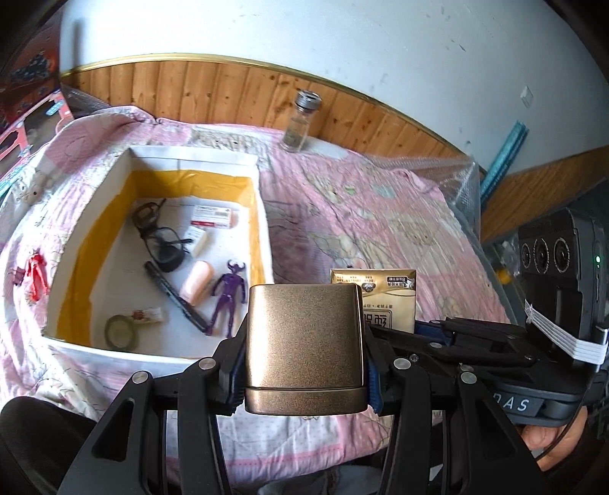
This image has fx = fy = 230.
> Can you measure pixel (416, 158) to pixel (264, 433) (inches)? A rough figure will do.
~38 inches
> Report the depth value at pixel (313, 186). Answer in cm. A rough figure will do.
It's about 55 centimetres away.
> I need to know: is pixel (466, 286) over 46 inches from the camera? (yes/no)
No
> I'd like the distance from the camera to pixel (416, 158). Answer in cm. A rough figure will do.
Depth: 80 centimetres.
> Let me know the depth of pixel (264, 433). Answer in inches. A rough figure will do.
Maybe 8 inches.
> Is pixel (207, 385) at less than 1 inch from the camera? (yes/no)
No
